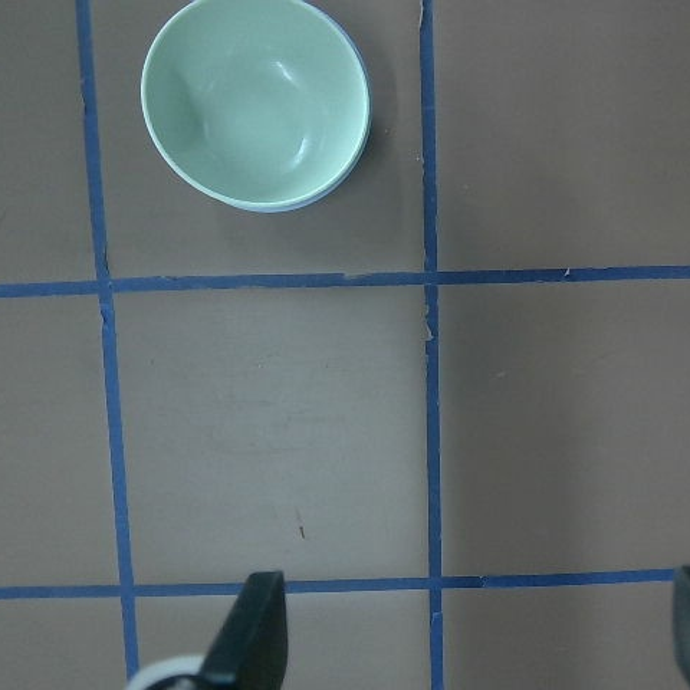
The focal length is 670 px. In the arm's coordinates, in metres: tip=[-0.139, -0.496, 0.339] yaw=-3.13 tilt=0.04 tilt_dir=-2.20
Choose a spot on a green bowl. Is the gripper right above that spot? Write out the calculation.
Green bowl: at (255, 85)
Going straight down, the gripper lands at: (432, 387)
Error right in the picture ≈ -0.119 m
Error up in the picture ≈ 0.216 m
Picture right, in the arm's axes = (cos(yaw), sin(yaw)) = (cos(-3.13), sin(-3.13)) = (-1.000, -0.012)
Picture up, in the arm's axes = (-sin(yaw), cos(yaw)) = (0.012, -1.000)
Move = error right × picture right + error up × picture up = -0.119 × (-1.000, -0.012) + 0.216 × (0.012, -1.000) = (0.122, -0.215) m
Goal = tip + move = (-0.139, -0.496) + (0.122, -0.215) = (-0.017, -0.711) m
Length of the move = √(0.122² + (-0.215)²) = 0.247 m
Lined up (within 0.02 m)? 0.247 ≥ 0.02, so no
